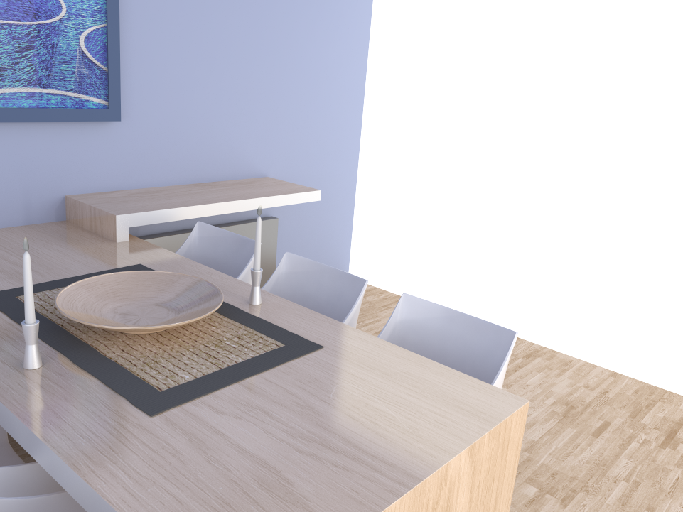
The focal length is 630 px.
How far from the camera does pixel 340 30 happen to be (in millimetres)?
4118

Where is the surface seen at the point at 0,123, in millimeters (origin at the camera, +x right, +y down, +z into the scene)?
(-1467, -572, 2706)

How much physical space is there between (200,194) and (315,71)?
1.29 meters

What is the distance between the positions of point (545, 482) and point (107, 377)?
5.89 ft

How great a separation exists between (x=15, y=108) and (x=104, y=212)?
0.56 m

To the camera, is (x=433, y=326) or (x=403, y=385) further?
(x=433, y=326)

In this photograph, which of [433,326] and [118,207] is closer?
[433,326]

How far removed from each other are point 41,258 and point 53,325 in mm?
691

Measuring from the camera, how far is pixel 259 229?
212 cm

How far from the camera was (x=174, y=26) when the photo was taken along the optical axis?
3.21m

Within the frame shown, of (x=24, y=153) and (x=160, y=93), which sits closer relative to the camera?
(x=24, y=153)

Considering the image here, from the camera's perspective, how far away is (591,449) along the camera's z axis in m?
2.80

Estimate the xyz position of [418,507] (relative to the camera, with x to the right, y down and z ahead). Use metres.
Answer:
(0.16, 0.53, 1.33)

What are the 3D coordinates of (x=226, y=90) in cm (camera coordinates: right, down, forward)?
(-65, -93, 355)

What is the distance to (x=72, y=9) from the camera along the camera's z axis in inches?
108

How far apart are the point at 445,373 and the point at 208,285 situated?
0.83 metres

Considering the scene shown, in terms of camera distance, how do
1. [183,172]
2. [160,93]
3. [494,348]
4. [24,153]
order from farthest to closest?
[183,172] → [160,93] → [24,153] → [494,348]

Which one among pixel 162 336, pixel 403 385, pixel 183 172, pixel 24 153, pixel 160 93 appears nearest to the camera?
pixel 403 385

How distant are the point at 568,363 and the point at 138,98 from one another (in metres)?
2.77

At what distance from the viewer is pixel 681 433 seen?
9.83 ft

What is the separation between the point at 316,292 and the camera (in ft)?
8.30

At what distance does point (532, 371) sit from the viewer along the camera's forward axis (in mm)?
3517

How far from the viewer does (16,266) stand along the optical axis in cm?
235
